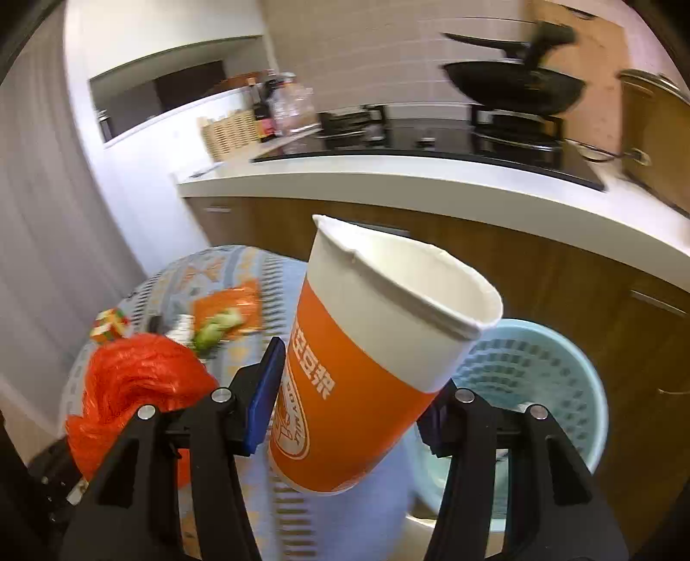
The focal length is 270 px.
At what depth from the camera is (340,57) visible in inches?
28.18

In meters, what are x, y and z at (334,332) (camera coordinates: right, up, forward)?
(-0.003, -0.013, 0.067)

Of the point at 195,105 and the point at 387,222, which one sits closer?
the point at 387,222

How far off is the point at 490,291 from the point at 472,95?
52.1cm

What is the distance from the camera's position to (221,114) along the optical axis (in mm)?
762

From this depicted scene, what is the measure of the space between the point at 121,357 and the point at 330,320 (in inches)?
4.38

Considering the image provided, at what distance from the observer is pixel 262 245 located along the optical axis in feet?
2.19

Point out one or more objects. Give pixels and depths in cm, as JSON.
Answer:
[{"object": "pale blue perforated basket", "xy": [556, 380], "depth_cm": 27.7}, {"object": "orange-and-white paper cup", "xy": [366, 363], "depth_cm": 6.3}]

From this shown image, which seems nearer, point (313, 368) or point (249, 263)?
point (313, 368)

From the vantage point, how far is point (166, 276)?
44.6cm

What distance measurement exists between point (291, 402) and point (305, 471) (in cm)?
3.5

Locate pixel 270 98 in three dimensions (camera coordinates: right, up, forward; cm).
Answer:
(-28.0, 68.4, 80.1)

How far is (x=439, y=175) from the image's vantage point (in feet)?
0.99

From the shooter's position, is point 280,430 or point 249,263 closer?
point 280,430

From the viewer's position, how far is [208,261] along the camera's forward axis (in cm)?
45.5

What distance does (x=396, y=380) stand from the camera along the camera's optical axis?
62 millimetres

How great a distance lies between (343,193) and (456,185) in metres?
0.18

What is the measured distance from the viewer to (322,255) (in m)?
0.07
